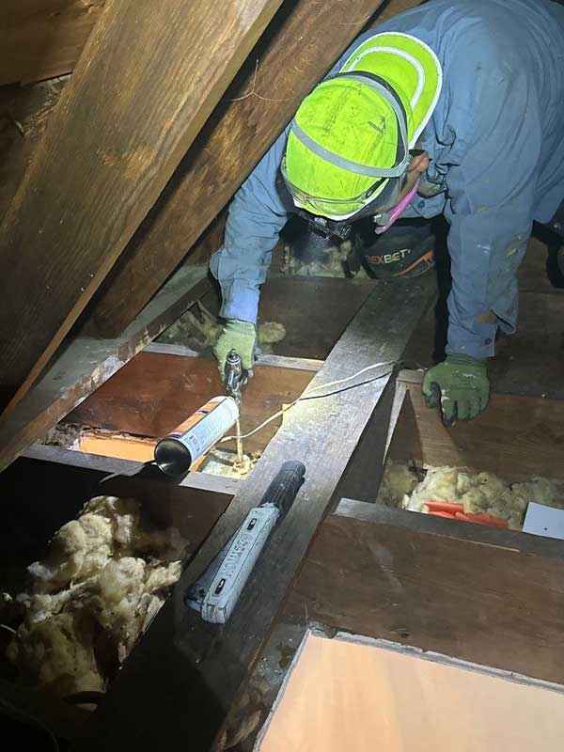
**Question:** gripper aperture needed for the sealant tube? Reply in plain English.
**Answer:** The sealant tube has a width of 0.05 m.

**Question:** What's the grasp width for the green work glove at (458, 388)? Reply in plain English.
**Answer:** The green work glove at (458, 388) measures 0.11 m across.

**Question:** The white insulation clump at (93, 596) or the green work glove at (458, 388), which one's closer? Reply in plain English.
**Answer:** Looking at the green work glove at (458, 388) and the white insulation clump at (93, 596), the camera sits closer to the white insulation clump.

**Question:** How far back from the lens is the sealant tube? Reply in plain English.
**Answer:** The sealant tube is at a depth of 1.26 m.

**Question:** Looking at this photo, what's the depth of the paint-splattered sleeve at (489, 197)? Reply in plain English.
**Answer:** The distance from the camera to the paint-splattered sleeve at (489, 197) is 1.39 m.

